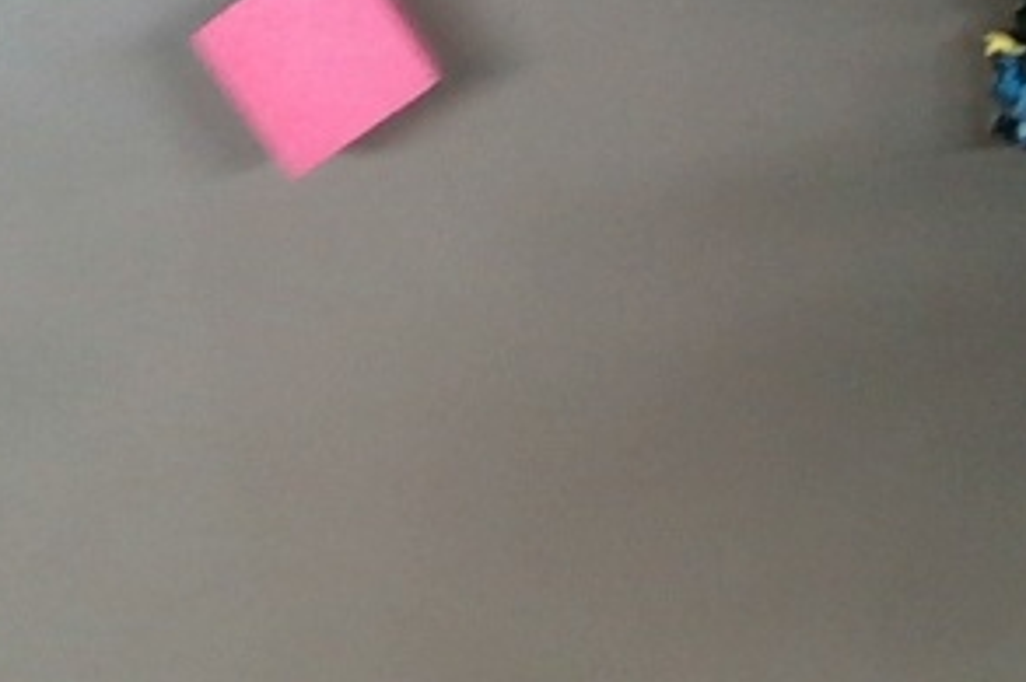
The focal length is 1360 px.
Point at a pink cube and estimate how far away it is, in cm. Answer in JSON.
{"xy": [313, 54], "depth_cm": 45.2}
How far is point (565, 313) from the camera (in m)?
0.539
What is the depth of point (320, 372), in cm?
54.2
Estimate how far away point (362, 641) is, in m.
0.574
